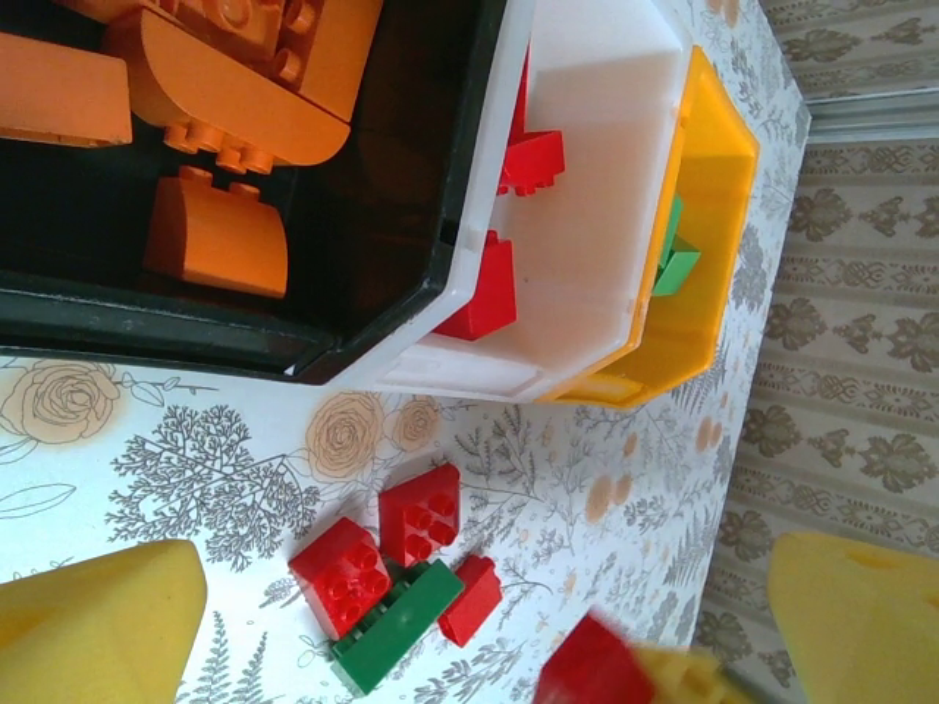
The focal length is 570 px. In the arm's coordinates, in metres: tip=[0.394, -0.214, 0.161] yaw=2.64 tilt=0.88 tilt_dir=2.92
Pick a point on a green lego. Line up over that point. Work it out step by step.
Green lego: at (421, 594)
Going straight down, the gripper lands at: (149, 395)
Offset right in the picture ≈ 0.094 m
Offset up in the picture ≈ -0.118 m
Picture right, in the arm's axes = (cos(yaw), sin(yaw)) = (cos(2.64), sin(2.64)) = (-0.877, 0.481)
Picture up, in the arm's axes = (-sin(yaw), cos(yaw)) = (-0.481, -0.877)
Move = offset right × picture right + offset up × picture up = 0.094 × (-0.877, 0.481) + (-0.118) × (-0.481, -0.877) = (-0.026, 0.149) m
Goal = tip + move = (0.394, -0.214) + (-0.026, 0.149) = (0.368, -0.065) m
Distance to move = √((-0.026)² + 0.149²) = 0.151 m
Already lined up (within 0.02 m)? 0.151 ≥ 0.02, so no
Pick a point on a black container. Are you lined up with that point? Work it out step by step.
Black container: at (370, 216)
Going straight down, the gripper lands at: (149, 395)
Offset right in the picture ≈ 0.054 m
Offset up in the picture ≈ 0.055 m
Picture right, in the arm's axes = (cos(yaw), sin(yaw)) = (cos(2.64), sin(2.64)) = (-0.877, 0.481)
Picture up, in the arm's axes = (-sin(yaw), cos(yaw)) = (-0.481, -0.877)
Move = offset right × picture right + offset up × picture up = 0.054 × (-0.877, 0.481) + 0.055 × (-0.481, -0.877) = (-0.074, -0.022) m
Goal = tip + move = (0.394, -0.214) + (-0.074, -0.022) = (0.320, -0.236) m
Distance to move = √((-0.074)² + (-0.022)²) = 0.077 m
Lined up (within 0.02 m)? 0.077 ≥ 0.02, so no
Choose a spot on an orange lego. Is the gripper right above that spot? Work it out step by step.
Orange lego: at (213, 238)
Going straight down, the gripper lands at: (149, 395)
Offset right in the picture ≈ 0.012 m
Offset up in the picture ≈ 0.050 m
Picture right, in the arm's axes = (cos(yaw), sin(yaw)) = (cos(2.64), sin(2.64)) = (-0.877, 0.481)
Picture up, in the arm's axes = (-sin(yaw), cos(yaw)) = (-0.481, -0.877)
Move = offset right × picture right + offset up × picture up = 0.012 × (-0.877, 0.481) + 0.050 × (-0.481, -0.877) = (-0.035, -0.038) m
Goal = tip + move = (0.394, -0.214) + (-0.035, -0.038) = (0.359, -0.252) m
Distance to move = √((-0.035)² + (-0.038)²) = 0.052 m
Lined up (within 0.02 m)? 0.052 ≥ 0.02, so no
